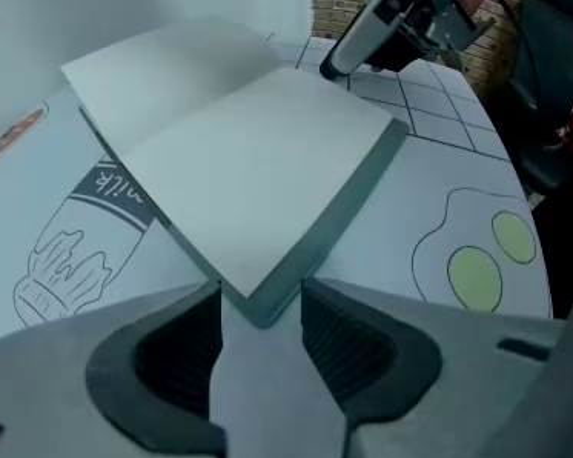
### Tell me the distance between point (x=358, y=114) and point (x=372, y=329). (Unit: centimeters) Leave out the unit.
20.0

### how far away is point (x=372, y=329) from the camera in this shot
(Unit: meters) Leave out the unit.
0.071

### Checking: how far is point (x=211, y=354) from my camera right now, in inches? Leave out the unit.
4.2

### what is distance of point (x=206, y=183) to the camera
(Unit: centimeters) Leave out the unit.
15.6

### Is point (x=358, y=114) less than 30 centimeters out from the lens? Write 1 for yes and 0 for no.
1

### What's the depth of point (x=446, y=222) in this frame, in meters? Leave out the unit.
0.155

